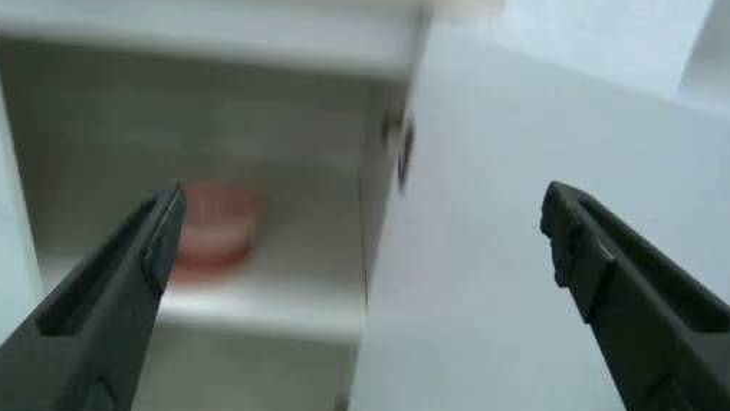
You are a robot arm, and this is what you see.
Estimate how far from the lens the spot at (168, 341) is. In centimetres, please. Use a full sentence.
Relative to the camera, the spot at (168, 341) sits at a depth of 77.0 centimetres.
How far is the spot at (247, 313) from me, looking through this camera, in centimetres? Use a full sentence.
In this image, the depth of the spot at (247, 313) is roughly 50.3 centimetres.
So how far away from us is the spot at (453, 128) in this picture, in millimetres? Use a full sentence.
The range from the camera to the spot at (453, 128) is 332 millimetres.
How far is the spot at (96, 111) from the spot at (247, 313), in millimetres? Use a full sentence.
The distance separating the spot at (96, 111) and the spot at (247, 313) is roughly 575 millimetres.
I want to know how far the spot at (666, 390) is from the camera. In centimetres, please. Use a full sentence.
In this image, the depth of the spot at (666, 390) is roughly 8.1 centimetres.
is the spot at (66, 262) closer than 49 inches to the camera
yes
